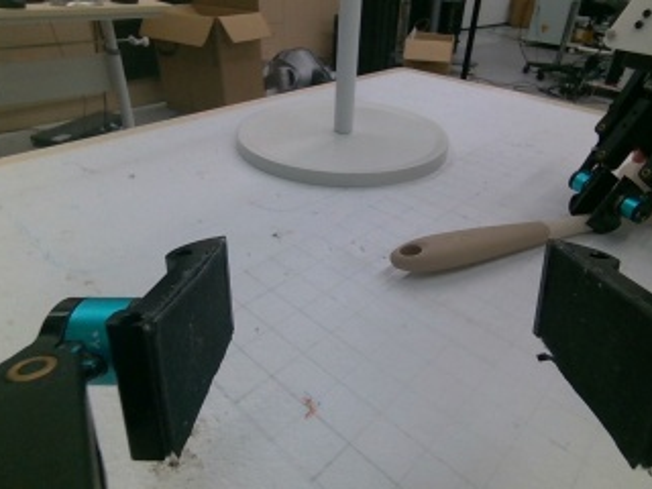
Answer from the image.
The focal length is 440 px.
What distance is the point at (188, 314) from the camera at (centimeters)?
7.8 cm
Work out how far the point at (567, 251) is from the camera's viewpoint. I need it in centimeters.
9.1 cm
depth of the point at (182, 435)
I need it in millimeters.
75 mm
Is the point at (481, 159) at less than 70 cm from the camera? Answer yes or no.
Yes
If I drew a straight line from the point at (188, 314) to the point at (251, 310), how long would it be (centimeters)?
16.4 cm
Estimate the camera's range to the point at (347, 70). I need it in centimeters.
40.4 cm
